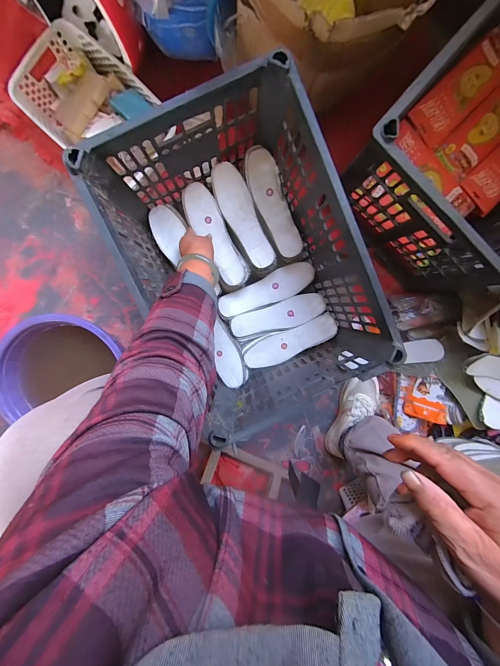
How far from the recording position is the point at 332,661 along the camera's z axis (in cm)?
11.4

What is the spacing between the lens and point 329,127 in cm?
73.4

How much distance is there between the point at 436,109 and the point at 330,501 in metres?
0.966

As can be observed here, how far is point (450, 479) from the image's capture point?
196 mm

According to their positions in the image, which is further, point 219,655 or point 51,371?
point 51,371

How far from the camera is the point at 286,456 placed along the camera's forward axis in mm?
715

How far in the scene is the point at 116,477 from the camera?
155 mm

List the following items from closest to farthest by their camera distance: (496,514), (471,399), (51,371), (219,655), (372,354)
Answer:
1. (219,655)
2. (496,514)
3. (372,354)
4. (471,399)
5. (51,371)

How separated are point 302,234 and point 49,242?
0.600 meters

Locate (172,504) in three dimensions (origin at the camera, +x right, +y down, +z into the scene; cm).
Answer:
(-4.6, 10.2, 15.4)

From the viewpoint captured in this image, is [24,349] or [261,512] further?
[24,349]

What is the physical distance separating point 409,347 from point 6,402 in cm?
93.6

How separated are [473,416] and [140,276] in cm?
73.6

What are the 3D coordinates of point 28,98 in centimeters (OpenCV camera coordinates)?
(-45.2, -47.9, 52.8)

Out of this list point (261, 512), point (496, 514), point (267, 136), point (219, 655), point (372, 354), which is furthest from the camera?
point (267, 136)

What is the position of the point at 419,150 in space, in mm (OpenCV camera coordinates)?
(366, -394, 557)

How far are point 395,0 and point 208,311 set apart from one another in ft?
1.896

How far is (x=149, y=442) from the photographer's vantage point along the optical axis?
18.4cm

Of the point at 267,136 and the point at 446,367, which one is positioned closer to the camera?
the point at 267,136

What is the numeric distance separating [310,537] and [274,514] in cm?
4.0

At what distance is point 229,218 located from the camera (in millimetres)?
554

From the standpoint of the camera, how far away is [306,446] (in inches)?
28.12

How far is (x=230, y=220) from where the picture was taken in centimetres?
55.6
